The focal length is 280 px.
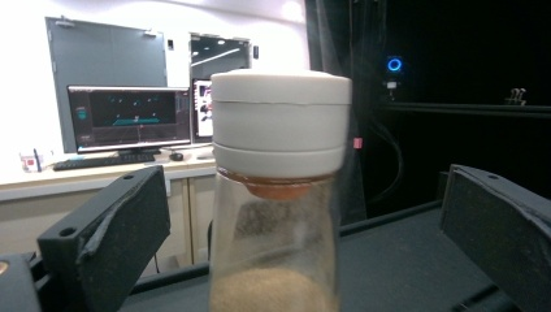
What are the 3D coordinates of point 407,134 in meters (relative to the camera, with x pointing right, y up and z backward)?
(0.652, 0.109, -1.395)

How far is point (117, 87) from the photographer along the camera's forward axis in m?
1.497

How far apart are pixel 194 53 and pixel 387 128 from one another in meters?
3.179

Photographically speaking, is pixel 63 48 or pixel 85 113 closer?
pixel 85 113

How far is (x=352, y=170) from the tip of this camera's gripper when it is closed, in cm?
154.8

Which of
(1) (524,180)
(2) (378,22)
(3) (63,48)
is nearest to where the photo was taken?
(1) (524,180)

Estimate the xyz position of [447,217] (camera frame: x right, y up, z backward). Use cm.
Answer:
(5.6, -2.0, -9.1)

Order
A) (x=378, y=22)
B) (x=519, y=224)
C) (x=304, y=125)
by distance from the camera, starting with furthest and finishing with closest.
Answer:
(x=378, y=22) → (x=304, y=125) → (x=519, y=224)

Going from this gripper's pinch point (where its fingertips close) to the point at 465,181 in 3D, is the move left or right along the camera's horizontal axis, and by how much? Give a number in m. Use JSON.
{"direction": "right", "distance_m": 0.046}

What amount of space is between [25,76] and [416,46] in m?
3.737

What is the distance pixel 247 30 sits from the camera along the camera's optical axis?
13.541 feet

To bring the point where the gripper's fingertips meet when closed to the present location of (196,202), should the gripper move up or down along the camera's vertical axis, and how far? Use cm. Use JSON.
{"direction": "down", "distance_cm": 23.1}

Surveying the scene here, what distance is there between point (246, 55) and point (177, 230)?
3.364 meters

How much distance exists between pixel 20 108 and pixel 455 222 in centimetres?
406.7

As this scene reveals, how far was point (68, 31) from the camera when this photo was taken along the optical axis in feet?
10.263

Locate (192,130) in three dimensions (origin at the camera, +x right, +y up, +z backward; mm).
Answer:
(-509, 159, -1740)

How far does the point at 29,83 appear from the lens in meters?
3.011

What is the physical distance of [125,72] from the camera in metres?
3.435

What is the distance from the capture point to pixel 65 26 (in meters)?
3.111

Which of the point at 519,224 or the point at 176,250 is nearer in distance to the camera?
the point at 519,224

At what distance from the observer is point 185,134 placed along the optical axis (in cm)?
175.4

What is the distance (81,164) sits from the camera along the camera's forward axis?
1354 mm

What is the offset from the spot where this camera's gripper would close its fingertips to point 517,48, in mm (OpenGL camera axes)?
(802, 369, -827)

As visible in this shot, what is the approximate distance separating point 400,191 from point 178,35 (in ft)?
11.123

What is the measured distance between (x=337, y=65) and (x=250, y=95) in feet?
4.738

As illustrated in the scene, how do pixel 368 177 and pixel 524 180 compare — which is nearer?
pixel 524 180

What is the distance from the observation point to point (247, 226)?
4.48 inches
